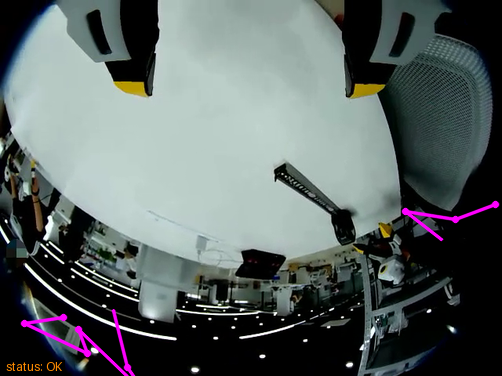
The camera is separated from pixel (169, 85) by 16.2 centimeters.
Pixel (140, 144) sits 22.9 centimeters from the camera.
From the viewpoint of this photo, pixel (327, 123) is 20.0 centimeters away.
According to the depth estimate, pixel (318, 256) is 338.1 centimeters from the camera.
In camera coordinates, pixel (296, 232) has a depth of 47.2 centimeters.
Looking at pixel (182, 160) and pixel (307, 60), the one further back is pixel (182, 160).
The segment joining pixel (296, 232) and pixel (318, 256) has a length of 370.8 centimeters.
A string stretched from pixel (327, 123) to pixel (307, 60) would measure 9.1 centimeters.
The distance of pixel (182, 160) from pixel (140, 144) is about 7.9 centimeters.
